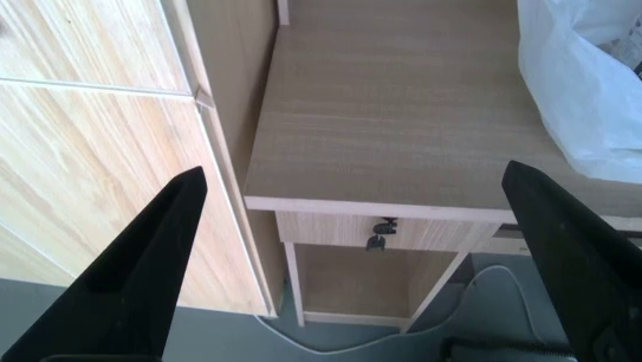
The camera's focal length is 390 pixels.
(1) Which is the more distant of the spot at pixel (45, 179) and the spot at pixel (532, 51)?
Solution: spot at pixel (45, 179)
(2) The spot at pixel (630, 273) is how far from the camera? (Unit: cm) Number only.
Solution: 8.5
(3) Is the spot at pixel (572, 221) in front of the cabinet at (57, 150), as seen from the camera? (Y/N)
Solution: Y.
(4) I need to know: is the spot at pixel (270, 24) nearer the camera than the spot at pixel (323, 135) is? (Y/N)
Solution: N.
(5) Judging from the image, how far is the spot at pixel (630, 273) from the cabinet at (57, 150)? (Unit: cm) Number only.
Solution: 56.7
